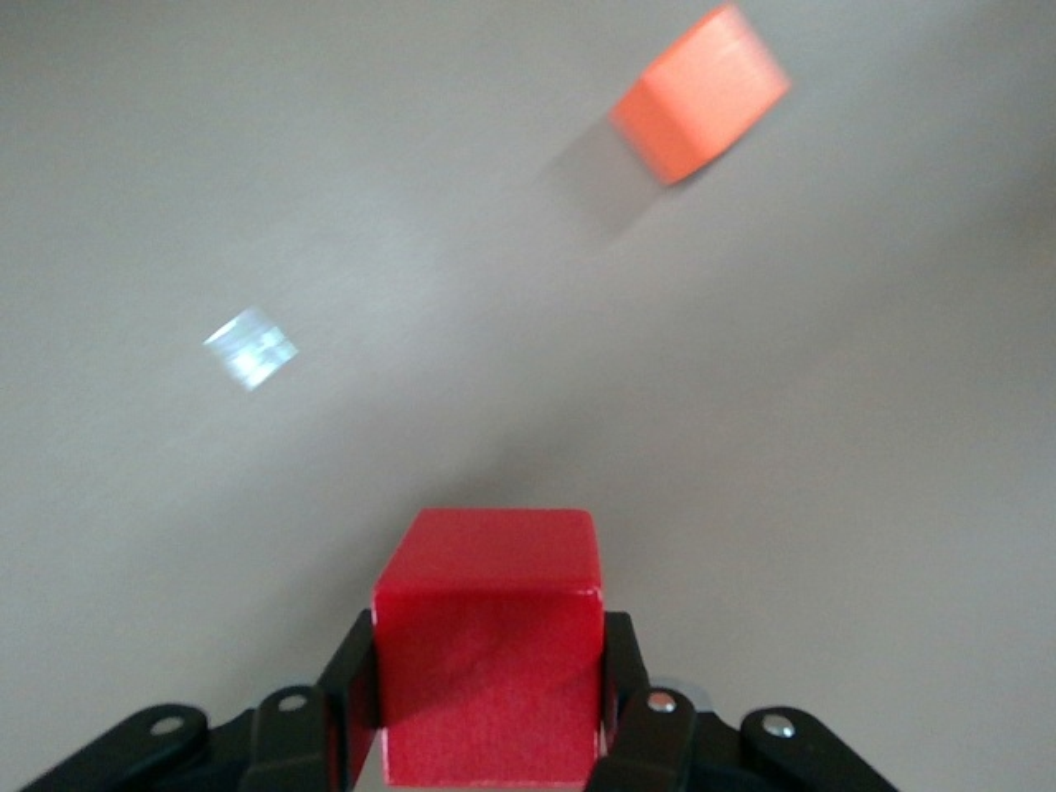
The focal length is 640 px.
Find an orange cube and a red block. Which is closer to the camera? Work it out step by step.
Orange cube: at (702, 94), depth ≈ 28.6 cm
Red block: at (489, 611), depth ≈ 12.9 cm
Comparison: 12.9 < 28.6
Closer: red block
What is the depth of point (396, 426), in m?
0.309
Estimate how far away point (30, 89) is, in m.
0.269
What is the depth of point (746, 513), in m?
0.352
